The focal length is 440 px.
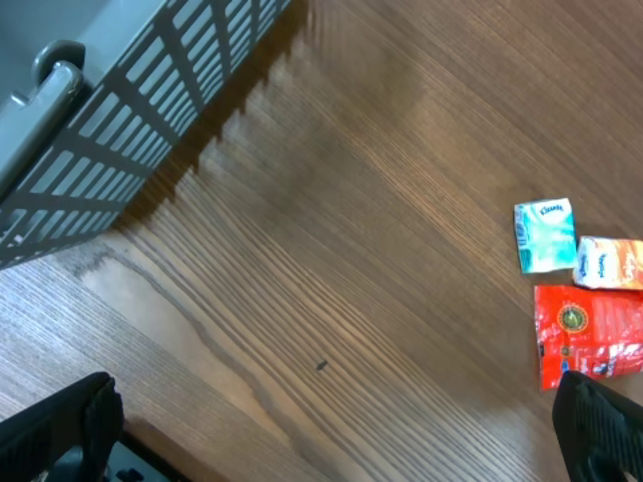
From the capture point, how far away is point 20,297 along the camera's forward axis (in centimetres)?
41.5

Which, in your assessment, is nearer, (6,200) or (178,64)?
(6,200)

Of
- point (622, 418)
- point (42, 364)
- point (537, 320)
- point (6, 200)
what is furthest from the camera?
point (537, 320)

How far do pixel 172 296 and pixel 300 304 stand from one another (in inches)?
4.92

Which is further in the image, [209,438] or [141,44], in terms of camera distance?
[209,438]

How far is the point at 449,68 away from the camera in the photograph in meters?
0.45

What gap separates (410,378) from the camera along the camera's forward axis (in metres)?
0.45

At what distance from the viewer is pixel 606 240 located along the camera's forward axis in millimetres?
438

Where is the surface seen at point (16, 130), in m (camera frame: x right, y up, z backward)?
(-0.118, 0.043, -0.171)

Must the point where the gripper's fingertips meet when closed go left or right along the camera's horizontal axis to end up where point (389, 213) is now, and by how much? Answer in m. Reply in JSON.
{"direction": "right", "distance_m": 0.067}

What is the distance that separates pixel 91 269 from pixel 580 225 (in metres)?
0.51

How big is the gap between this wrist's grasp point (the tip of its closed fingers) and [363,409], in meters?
0.38

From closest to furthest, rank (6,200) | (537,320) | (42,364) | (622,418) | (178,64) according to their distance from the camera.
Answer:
(622,418) → (6,200) → (178,64) → (42,364) → (537,320)

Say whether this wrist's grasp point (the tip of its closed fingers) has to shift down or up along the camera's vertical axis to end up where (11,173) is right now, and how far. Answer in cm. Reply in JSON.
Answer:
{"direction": "up", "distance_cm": 6.1}

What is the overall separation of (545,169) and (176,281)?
40.2 centimetres

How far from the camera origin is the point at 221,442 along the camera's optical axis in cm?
43.4

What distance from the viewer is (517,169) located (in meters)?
0.46

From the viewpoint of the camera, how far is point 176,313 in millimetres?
428

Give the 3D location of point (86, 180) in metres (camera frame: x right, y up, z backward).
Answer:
(-0.138, 0.036, -0.261)

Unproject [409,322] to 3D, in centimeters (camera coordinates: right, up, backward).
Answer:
(9.1, -8.4, -44.8)

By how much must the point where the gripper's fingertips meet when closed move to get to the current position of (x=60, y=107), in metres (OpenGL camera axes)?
(-0.109, 0.088, -0.085)

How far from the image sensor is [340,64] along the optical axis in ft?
1.44

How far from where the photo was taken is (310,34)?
17.22 inches

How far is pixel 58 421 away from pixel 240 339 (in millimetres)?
364

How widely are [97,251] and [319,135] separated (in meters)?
0.24

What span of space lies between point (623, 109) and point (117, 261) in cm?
55.7

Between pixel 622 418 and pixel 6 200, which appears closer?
pixel 622 418
